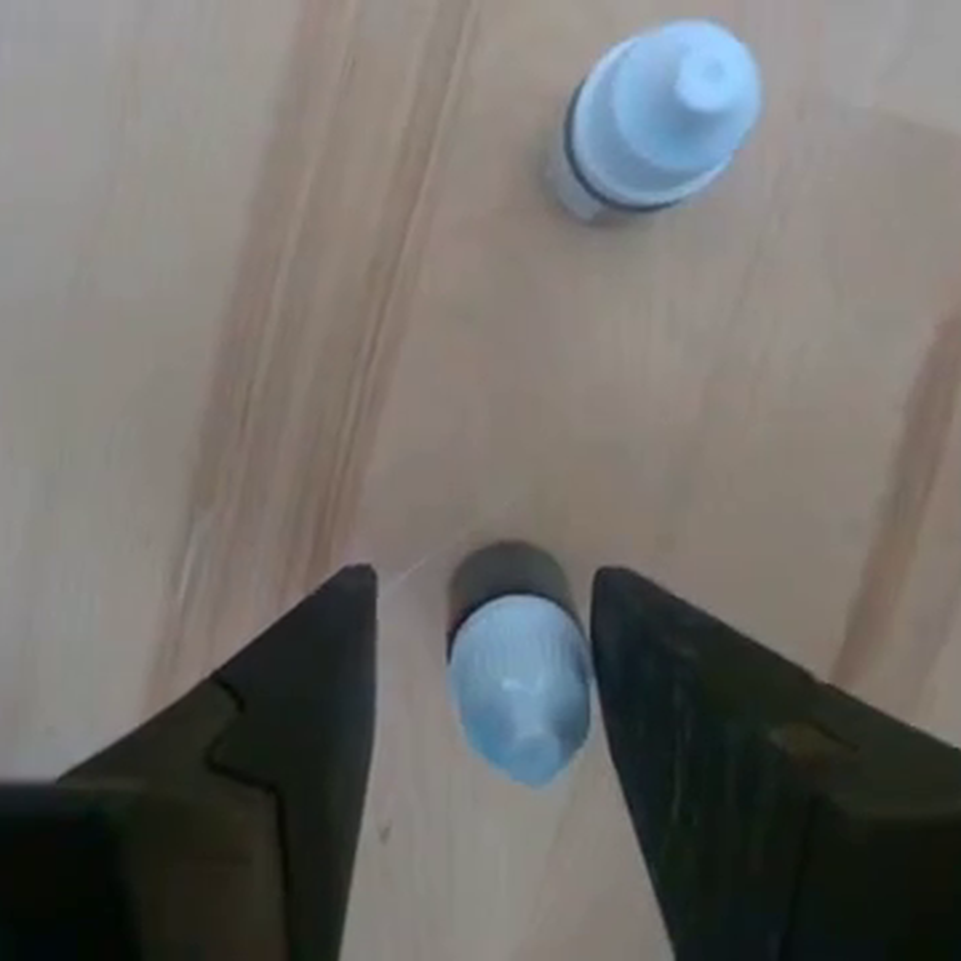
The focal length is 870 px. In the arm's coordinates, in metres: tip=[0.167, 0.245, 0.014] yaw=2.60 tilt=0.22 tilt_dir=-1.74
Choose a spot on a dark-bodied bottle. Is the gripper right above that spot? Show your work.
Dark-bodied bottle: pixel (516, 666)
Spot straight below the gripper: (479, 629)
Error right in the image ≈ 0.004 m
Error up in the image ≈ -0.001 m
Image right, in the arm's axes = (cos(yaw), sin(yaw)) = (cos(2.60), sin(2.60)) = (-0.857, 0.516)
Image up, in the arm's axes = (-sin(yaw), cos(yaw)) = (-0.516, -0.857)
Move = error right · image right + error up · image up = 0.004 · (-0.857, 0.516) + (-0.001) · (-0.516, -0.857) = (-0.003, 0.003) m
New position = tip + move = (0.167, 0.245) + (-0.003, 0.003) = (0.164, 0.248) m
Length of the move = √((-0.003)² + 0.003²) = 0.004 m
Lined up (within 0.02 m)? 0.004 < 0.02, so yes
